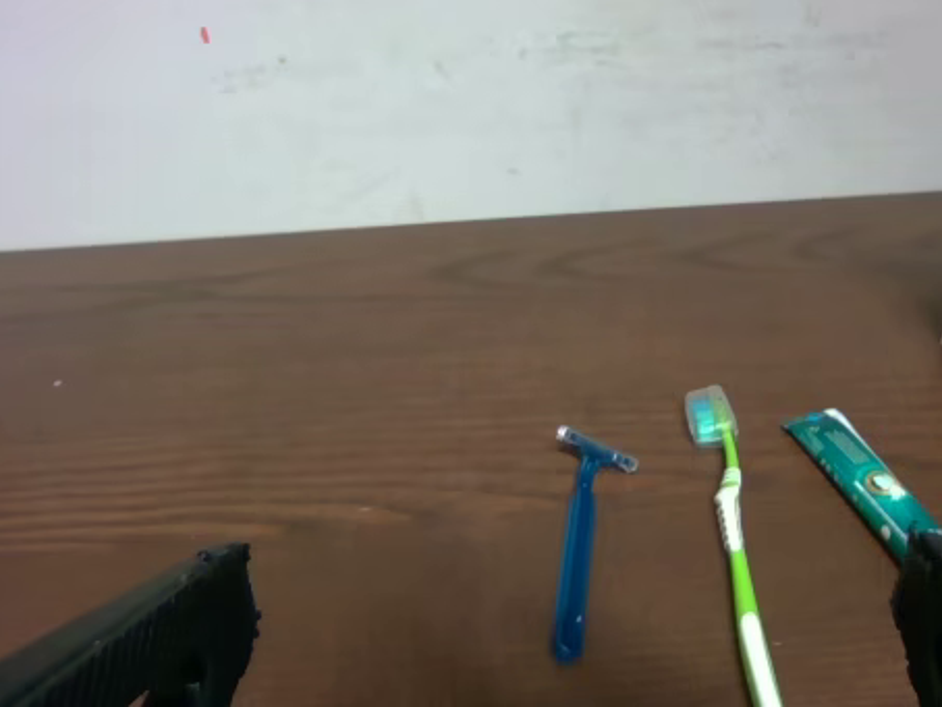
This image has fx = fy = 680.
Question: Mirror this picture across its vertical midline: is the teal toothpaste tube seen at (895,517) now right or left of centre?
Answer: left

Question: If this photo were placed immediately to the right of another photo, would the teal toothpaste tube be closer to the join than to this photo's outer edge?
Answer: no

